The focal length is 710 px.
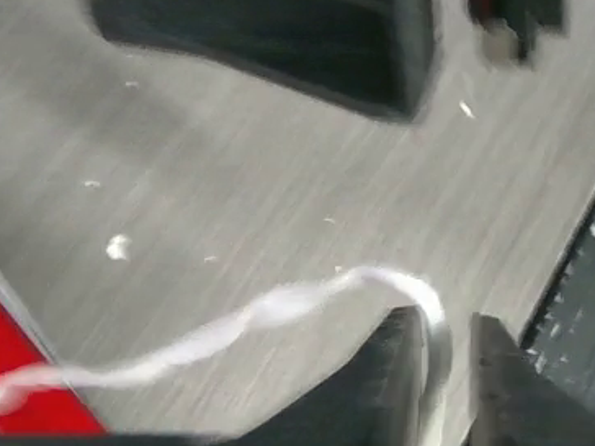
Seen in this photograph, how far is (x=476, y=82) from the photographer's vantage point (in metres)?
0.373

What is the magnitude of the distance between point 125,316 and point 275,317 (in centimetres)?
6.3

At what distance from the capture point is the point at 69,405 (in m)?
0.266

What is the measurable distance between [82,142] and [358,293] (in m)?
0.135

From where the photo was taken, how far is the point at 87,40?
31.2 cm

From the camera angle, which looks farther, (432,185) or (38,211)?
(432,185)

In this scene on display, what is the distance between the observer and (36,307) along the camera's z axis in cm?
29.8

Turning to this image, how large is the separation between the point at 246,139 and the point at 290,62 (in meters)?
0.183

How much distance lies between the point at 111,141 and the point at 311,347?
0.404 feet

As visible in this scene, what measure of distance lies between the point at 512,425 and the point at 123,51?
0.272 m

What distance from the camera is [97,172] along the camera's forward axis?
0.309 m

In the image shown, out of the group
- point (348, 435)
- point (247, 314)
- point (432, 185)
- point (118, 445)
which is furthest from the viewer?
point (432, 185)

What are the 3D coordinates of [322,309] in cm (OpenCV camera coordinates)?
(1.3, 4.1, 33.5)

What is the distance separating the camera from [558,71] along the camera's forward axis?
0.392 m

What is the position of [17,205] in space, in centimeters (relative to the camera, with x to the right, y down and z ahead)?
(-10.4, -0.7, 29.9)

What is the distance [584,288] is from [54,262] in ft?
0.890

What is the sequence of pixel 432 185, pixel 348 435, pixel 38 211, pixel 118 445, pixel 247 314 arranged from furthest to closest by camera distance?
pixel 432 185 → pixel 247 314 → pixel 38 211 → pixel 348 435 → pixel 118 445

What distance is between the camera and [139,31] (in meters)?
0.159

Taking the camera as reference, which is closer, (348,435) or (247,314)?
(348,435)

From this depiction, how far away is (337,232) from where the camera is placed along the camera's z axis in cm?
34.1

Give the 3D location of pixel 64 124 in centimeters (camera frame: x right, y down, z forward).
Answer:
(-8.9, -3.9, 30.7)

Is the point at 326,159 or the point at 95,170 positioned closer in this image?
the point at 95,170

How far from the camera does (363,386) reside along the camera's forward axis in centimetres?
9.9
